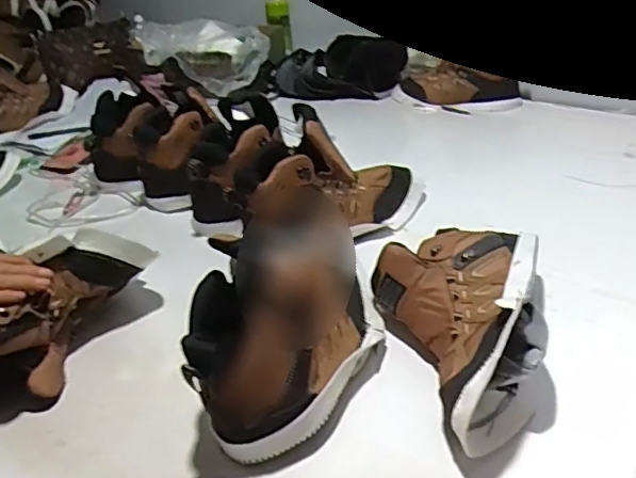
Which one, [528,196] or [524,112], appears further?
[524,112]

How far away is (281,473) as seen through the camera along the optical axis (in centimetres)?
49.9

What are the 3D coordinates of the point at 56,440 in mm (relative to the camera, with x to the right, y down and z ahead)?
(-246, 189, 560)

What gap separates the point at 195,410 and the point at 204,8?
133.3cm

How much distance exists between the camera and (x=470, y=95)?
4.154ft

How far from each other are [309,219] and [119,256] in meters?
0.252

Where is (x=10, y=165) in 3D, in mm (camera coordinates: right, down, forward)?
(-565, -134, 1091)

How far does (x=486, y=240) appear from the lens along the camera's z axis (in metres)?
0.652

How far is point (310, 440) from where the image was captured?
514mm

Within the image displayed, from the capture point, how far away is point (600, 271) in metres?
0.722

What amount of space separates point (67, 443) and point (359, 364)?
0.283 meters

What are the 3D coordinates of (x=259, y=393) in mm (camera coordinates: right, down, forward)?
(-48, 127, 491)

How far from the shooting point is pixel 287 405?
1.636 ft

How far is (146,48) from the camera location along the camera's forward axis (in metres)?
1.322

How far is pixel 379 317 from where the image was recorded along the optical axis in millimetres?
655

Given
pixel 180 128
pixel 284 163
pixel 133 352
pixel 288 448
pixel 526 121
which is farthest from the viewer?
pixel 526 121

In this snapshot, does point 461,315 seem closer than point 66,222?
Yes

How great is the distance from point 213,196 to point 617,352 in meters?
0.561

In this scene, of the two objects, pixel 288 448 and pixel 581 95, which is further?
pixel 581 95

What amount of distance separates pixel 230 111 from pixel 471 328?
0.529 meters

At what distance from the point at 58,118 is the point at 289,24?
656 mm

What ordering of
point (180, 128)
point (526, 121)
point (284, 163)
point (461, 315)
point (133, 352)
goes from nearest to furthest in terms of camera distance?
point (461, 315), point (133, 352), point (284, 163), point (180, 128), point (526, 121)

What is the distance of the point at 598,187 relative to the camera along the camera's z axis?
937mm
